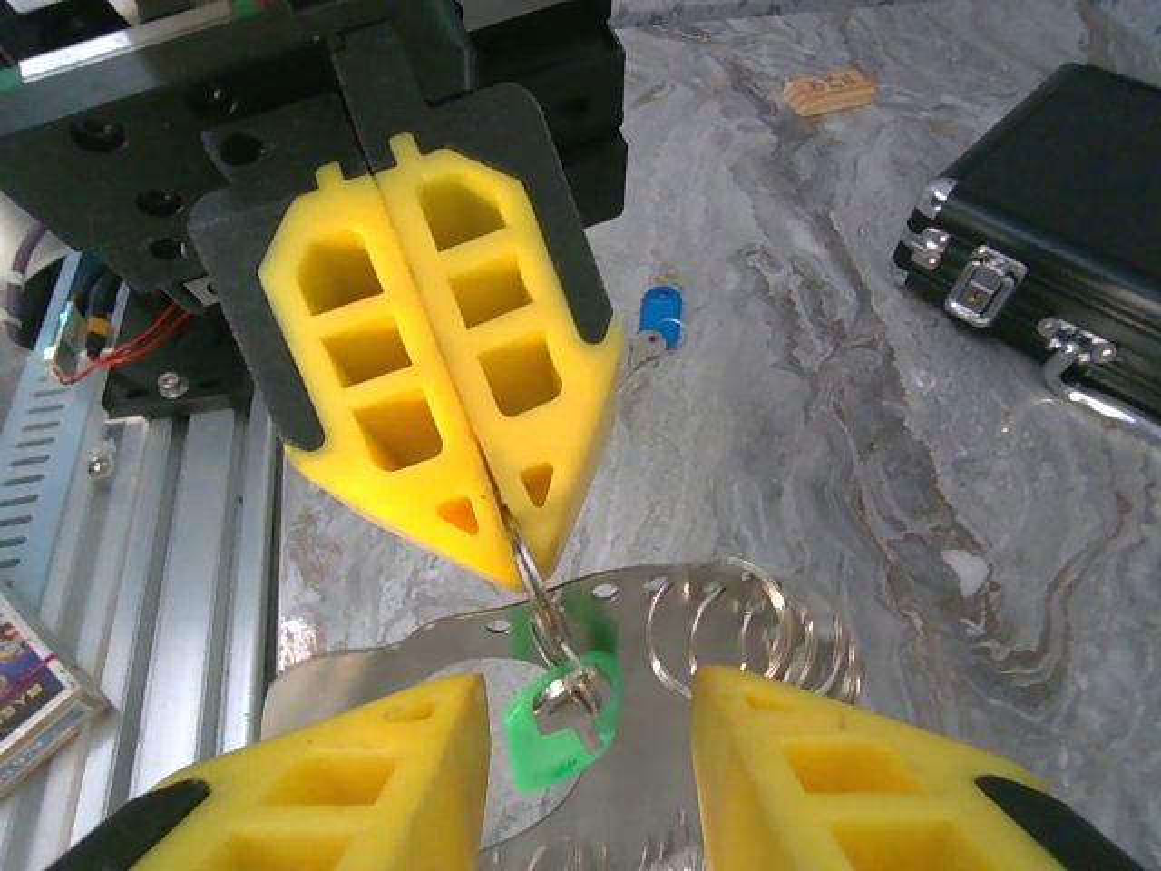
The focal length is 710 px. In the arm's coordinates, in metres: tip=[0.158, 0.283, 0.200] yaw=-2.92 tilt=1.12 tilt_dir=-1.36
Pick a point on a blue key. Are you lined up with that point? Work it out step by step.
Blue key: pixel (657, 320)
Spot straight below the gripper: below the image
Offset right in the image ≈ 0.045 m
Offset up in the image ≈ 0.260 m
Image right, in the arm's axes = (cos(yaw), sin(yaw)) = (cos(-2.92), sin(-2.92)) = (-0.976, -0.220)
Image up, in the arm's axes = (-sin(yaw), cos(yaw)) = (0.220, -0.976)
Move = offset right × image right + offset up × image up = 0.045 × (-0.976, -0.220) + 0.260 × (0.220, -0.976) = (0.013, -0.264) m
New position = tip + move = (0.158, 0.283) + (0.013, -0.264) = (0.171, 0.019) m
Distance to move = √(0.013² + (-0.264)²) = 0.264 m
Lined up (within 0.02 m)? 0.264 ≥ 0.02, so no
